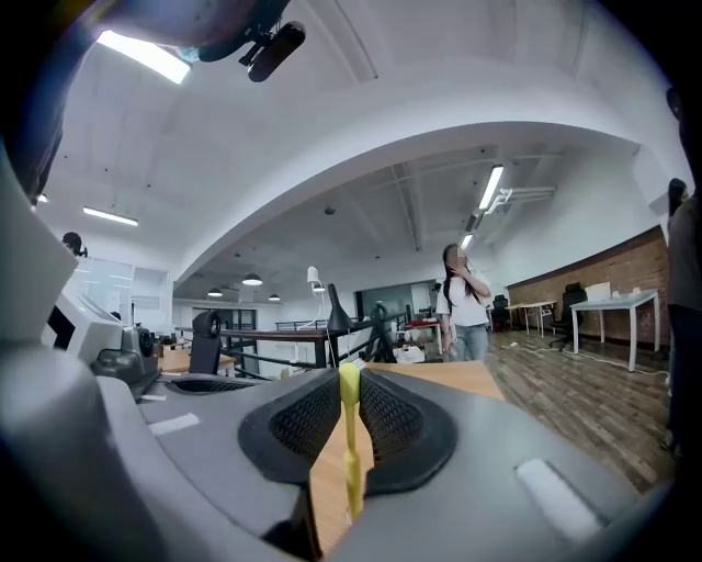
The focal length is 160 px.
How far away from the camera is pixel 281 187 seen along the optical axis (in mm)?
1324

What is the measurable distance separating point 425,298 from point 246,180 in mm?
5403

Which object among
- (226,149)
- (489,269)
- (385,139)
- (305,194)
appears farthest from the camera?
(489,269)

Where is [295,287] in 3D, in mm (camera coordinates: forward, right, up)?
(5689, -1997, -120)

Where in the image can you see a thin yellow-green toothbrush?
(349,439)

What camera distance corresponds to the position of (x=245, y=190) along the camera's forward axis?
5.473ft

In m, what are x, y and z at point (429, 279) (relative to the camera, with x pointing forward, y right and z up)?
(5.145, 2.541, 0.142)

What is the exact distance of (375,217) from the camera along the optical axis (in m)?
3.902

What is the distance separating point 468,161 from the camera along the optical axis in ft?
6.541

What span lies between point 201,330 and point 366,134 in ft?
5.702

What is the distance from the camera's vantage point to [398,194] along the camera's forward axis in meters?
3.106

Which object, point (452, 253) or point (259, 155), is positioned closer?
point (452, 253)

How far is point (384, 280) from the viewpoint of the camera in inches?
217.95

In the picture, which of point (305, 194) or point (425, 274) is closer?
point (305, 194)

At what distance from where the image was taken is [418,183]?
2801 mm

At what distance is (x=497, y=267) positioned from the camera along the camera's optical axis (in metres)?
4.452

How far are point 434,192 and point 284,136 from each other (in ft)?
9.825

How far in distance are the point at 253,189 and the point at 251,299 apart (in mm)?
4877
